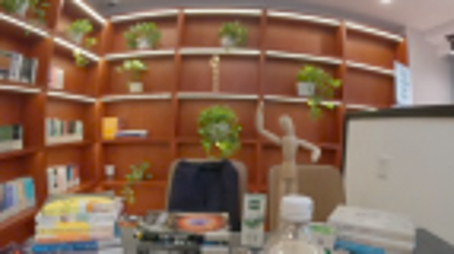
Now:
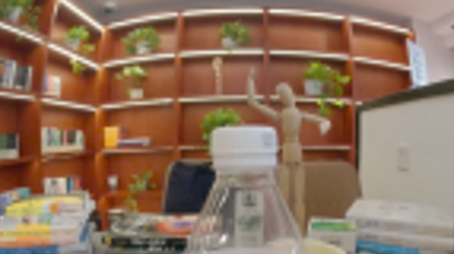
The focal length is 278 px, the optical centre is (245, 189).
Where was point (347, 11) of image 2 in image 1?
[343, 16]
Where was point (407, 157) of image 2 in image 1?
[387, 167]
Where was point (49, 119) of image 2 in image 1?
[51, 110]
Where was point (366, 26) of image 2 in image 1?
[360, 32]
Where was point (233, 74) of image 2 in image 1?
[230, 72]
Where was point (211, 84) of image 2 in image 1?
[208, 80]
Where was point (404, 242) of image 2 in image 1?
[373, 243]
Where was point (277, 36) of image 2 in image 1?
[274, 37]
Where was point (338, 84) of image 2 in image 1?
[329, 87]
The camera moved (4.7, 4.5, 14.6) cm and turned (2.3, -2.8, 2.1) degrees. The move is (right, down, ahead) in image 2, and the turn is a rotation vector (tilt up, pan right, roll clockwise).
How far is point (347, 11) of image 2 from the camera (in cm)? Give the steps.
Same point in image 1: (343, 16)
Lens distortion: too large to triangulate
Depth ≈ 222.1 cm
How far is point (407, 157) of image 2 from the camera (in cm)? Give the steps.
Same point in image 1: (387, 167)
Lens distortion: too large to triangulate
Depth ≈ 91.3 cm
